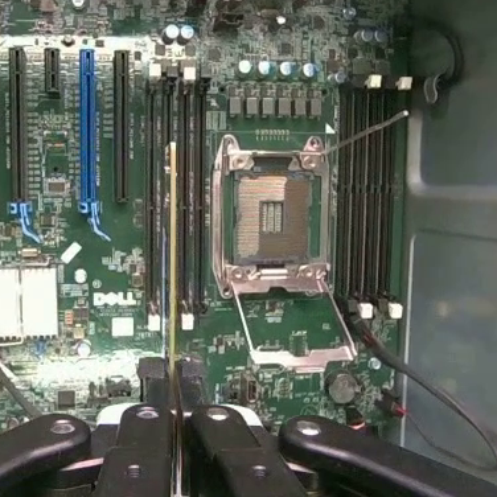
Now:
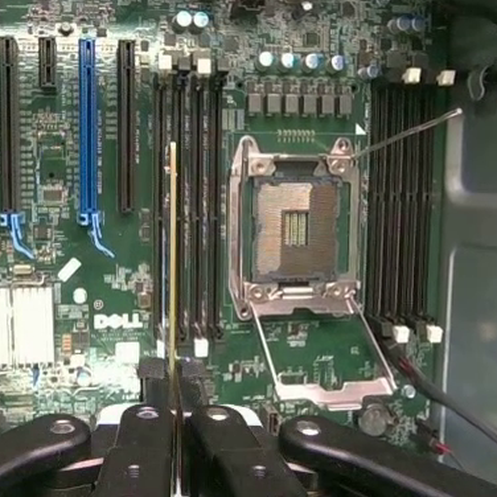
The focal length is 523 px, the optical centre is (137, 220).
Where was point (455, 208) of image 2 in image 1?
[415, 198]
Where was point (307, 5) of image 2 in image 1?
[281, 20]
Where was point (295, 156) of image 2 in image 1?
[271, 152]
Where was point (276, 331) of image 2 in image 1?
[256, 308]
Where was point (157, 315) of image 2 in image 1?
[149, 293]
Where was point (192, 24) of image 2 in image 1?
[179, 36]
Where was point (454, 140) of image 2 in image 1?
[413, 139]
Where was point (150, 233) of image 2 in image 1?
[142, 220]
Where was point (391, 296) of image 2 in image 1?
[358, 277]
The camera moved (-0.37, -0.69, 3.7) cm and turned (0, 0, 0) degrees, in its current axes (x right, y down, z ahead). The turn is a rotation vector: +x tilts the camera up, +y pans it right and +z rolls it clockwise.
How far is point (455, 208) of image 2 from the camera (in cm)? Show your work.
In image 1: (415, 198)
Lens distortion: small
With the camera's turn undone = (415, 198) rotated by (0, 0, 0) degrees = (415, 198)
Disparity in x = 415 − 455 = -40 px
Pixels from centre = 415 − 137 = 278 px
Depth = (focal length × move right − pixels from centre × move ahead) ÷ disparity = (523 × (-0.37) − 278 × 3.7) ÷ (-40) = (-193.51 − 1028.6) ÷ (-40) = -1222.11 ÷ (-40) = 30.6 cm
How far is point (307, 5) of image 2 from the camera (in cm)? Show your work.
In image 1: (281, 20)
Lens distortion: small
With the camera's turn undone = (281, 20) rotated by (0, 0, 0) degrees = (281, 20)
Disparity in x = 281 − 307 = -26 px
Pixels from centre = 281 − 137 = 144 px
Depth = (focal length × move right − pixels from centre × move ahead) ÷ disparity = (523 × (-0.37) − 144 × 3.7) ÷ (-26) = (-193.51 − 532.8) ÷ (-26) = -726.31 ÷ (-26) = 27.9 cm
